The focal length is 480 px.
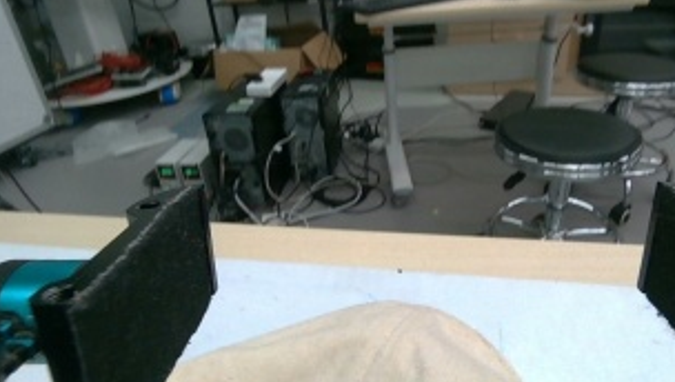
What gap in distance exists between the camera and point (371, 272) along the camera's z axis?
363 millimetres

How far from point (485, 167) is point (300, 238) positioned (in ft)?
4.985

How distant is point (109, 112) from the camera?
2817 mm

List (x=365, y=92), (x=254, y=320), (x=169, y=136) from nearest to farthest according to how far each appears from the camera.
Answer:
(x=254, y=320)
(x=169, y=136)
(x=365, y=92)

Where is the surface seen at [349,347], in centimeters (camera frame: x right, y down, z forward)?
(0.7, 7.9, 24.5)

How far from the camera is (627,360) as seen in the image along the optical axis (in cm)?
27.2

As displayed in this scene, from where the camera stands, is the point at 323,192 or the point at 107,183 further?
the point at 107,183

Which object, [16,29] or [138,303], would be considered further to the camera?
[16,29]

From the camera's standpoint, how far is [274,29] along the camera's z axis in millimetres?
2806

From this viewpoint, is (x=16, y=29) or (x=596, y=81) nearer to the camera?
(x=596, y=81)

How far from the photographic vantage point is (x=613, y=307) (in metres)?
0.308

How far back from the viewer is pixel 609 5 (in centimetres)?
121.4

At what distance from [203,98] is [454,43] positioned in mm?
1472

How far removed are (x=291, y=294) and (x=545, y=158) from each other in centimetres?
78.4

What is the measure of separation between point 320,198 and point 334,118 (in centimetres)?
33.0

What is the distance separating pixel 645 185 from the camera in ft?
5.150

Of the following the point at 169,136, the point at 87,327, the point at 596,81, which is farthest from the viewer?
the point at 169,136

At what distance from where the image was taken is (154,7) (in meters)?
3.242

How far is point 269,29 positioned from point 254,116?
1412 millimetres

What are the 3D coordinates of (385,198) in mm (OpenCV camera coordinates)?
(173, 28, 1712)

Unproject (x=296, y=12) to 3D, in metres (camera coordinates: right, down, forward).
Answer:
(-0.253, -1.123, 3.044)

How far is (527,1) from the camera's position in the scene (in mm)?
1280

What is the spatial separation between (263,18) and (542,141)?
6.617 ft
